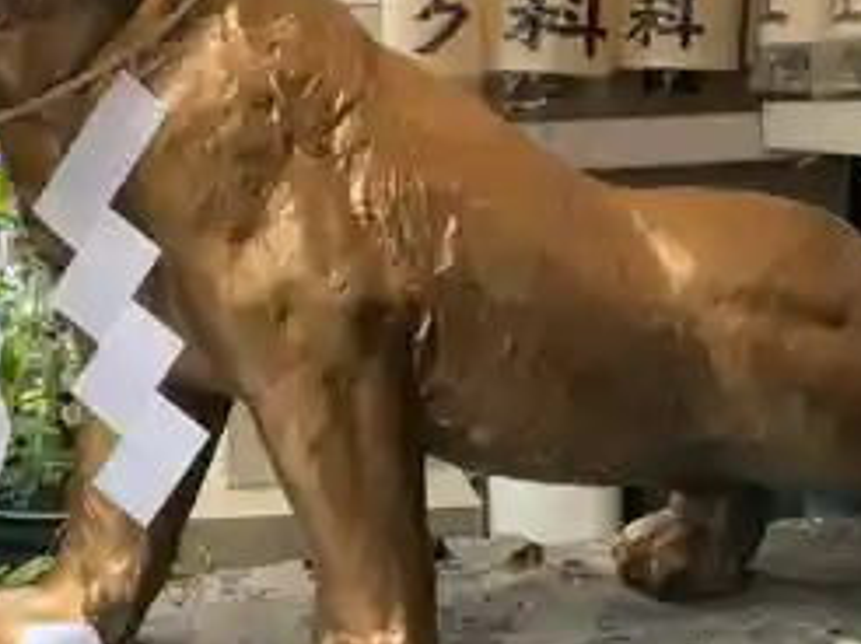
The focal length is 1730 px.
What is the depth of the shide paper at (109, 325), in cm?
101.9
